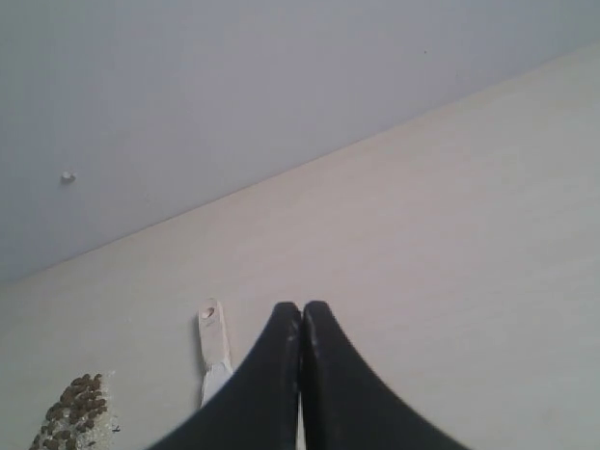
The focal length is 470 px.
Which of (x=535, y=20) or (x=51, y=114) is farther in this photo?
(x=51, y=114)

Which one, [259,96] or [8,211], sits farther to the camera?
[8,211]

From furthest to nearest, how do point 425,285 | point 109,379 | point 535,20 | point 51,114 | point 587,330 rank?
1. point 51,114
2. point 535,20
3. point 109,379
4. point 425,285
5. point 587,330

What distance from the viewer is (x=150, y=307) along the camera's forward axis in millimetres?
557

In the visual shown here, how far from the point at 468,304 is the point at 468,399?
78 millimetres

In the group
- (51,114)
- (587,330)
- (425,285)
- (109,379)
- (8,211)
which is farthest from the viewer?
(8,211)

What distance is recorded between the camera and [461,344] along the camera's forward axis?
339 millimetres

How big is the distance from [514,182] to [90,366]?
1.547 ft

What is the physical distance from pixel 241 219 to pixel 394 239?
0.242m

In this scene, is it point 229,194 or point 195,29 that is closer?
point 195,29

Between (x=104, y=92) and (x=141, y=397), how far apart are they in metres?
0.410

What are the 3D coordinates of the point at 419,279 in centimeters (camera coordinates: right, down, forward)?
(10.1, 4.6, 40.5)

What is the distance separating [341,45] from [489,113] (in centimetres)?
20.2

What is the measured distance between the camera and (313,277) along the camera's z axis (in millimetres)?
468

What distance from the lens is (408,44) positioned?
0.604 m

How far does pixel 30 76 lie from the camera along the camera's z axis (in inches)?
24.81

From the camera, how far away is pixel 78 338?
0.573 m

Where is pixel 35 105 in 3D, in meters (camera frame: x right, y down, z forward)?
(-0.364, -0.165, 0.654)

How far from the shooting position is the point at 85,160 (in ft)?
2.311

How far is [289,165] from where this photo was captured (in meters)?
0.706

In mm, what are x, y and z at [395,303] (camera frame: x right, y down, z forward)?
(79, 64, 396)

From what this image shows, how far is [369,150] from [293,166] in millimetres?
128

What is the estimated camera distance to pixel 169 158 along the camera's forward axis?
0.701m
